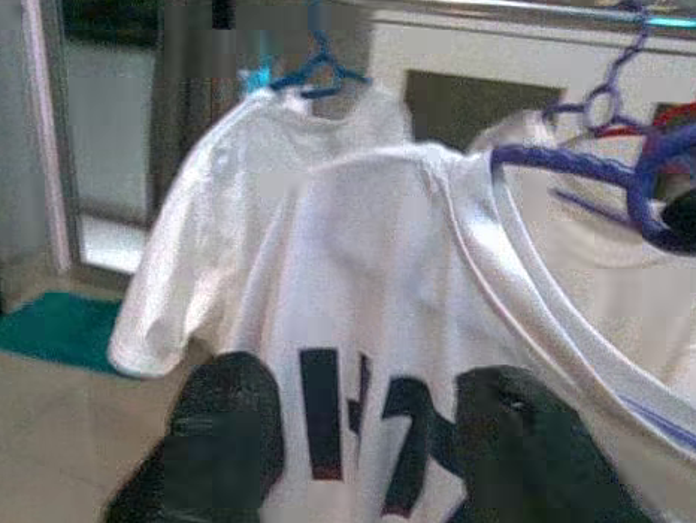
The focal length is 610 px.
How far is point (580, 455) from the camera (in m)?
0.073
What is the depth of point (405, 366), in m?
0.280
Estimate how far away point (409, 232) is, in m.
0.256
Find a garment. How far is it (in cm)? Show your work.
Pixel: (229, 187)
Edges: (111, 357), (323, 118)
Span in the image = √((323 − 111)² + (357 − 118)²) = 319 px
Real span ≈ 30.8 cm
Distance = focal length × real span / span in the image = 610 × 30.8 / 319 = 58.9 cm
